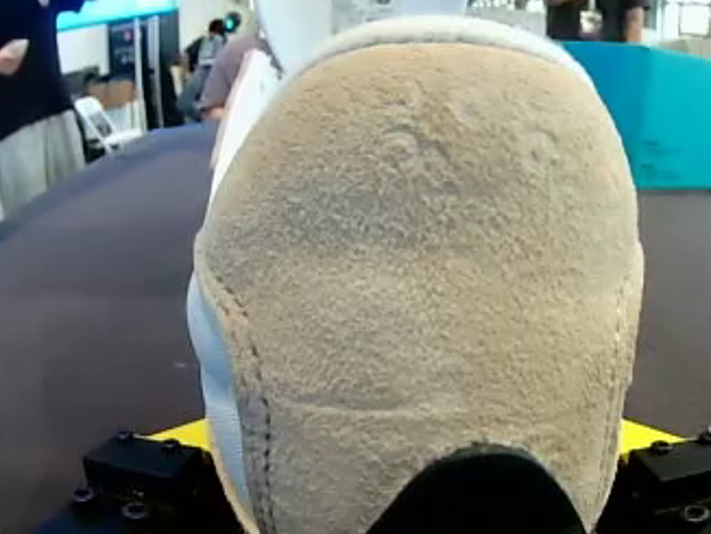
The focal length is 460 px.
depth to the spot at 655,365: 16.0 centimetres
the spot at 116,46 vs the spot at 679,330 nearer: the spot at 679,330
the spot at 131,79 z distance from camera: 389.8 centimetres
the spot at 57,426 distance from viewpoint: 14.7 centimetres
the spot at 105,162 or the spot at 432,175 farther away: the spot at 105,162
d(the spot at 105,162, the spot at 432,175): 68.6 centimetres
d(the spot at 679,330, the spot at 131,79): 480.1 centimetres
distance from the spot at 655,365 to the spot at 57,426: 24.5 centimetres
